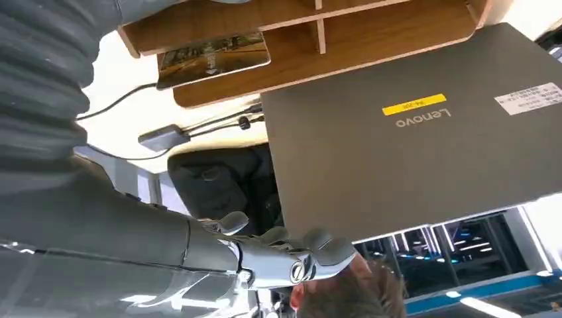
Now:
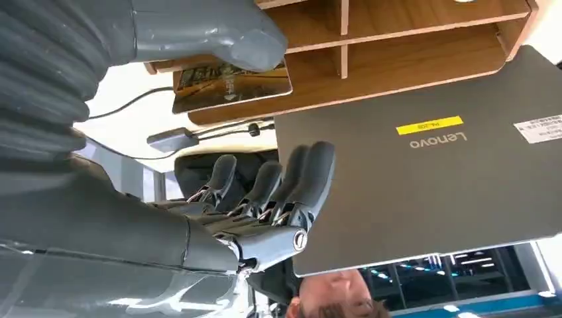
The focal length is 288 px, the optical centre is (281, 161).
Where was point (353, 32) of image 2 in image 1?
[327, 6]
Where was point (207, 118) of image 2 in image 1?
[193, 100]
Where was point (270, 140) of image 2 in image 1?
[261, 133]
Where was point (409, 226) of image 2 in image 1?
[398, 201]
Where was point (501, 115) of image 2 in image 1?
[482, 90]
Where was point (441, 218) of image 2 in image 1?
[429, 192]
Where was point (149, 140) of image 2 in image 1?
[140, 139]
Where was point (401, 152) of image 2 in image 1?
[388, 132]
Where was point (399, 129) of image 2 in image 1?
[385, 110]
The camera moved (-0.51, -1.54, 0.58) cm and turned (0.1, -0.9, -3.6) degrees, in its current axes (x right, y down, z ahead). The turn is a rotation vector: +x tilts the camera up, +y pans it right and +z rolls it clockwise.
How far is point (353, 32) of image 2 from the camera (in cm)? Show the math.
Same point in image 1: (327, 6)
Lens distortion: small
Corrected for the turn = (327, 6) rotated by (-0.1, 0.9, 3.6) degrees = (341, 10)
Parallax in y = 10 - 32 = -22 px
Pixels from centre = 10 - 161 = -151 px
Depth = (focal length * move down - pixels from centre * move ahead) / parallax = (288 * (-1.54) - (-151) * 0.58) / (-22) = (-443.52 - (-87.58)) / (-22) = -355.94 / (-22) = 16.2 cm
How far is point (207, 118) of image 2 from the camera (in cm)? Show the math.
Same point in image 1: (193, 100)
Lens distortion: small
Corrected for the turn = (193, 100) rotated by (-0.1, 0.9, 3.6) degrees = (202, 96)
Parallax in y = 96 - 118 = -22 px
Pixels from centre = 96 - 161 = -65 px
Depth = (focal length * move down - pixels from centre * move ahead) / parallax = (288 * (-1.54) - (-65) * 0.58) / (-22) = (-443.52 - (-37.7)) / (-22) = -405.82 / (-22) = 18.4 cm
